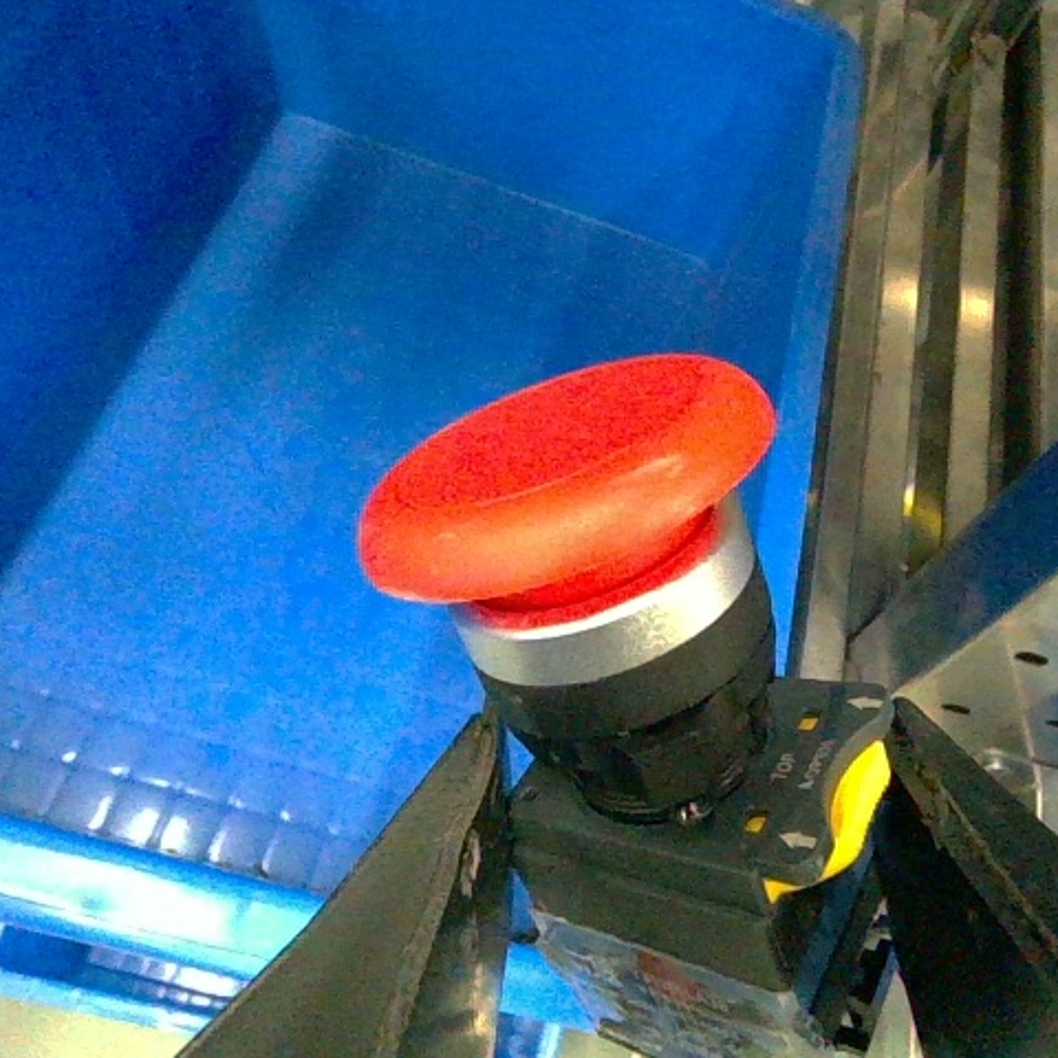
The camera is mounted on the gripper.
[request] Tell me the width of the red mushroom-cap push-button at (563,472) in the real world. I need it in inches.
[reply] 1.3 inches.
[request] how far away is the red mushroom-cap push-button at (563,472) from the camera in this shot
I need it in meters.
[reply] 0.068 meters.
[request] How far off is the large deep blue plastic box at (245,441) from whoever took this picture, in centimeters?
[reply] 43.2 centimeters.
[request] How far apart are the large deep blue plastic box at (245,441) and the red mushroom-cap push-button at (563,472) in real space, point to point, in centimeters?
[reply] 40.8 centimeters.
